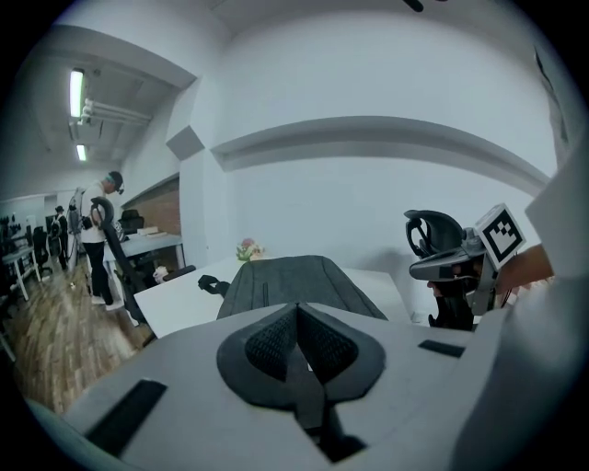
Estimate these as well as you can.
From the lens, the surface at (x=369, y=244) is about 719 millimeters away.
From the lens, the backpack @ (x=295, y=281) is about 364 millimeters away.
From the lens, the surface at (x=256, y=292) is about 328 millimeters away.
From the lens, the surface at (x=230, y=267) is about 585 millimeters away.
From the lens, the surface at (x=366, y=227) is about 711 millimeters away.
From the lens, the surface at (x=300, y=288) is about 339 millimeters away.
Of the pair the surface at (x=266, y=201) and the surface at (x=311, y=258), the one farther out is the surface at (x=266, y=201).
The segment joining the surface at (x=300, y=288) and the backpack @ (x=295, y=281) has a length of 30 millimeters.
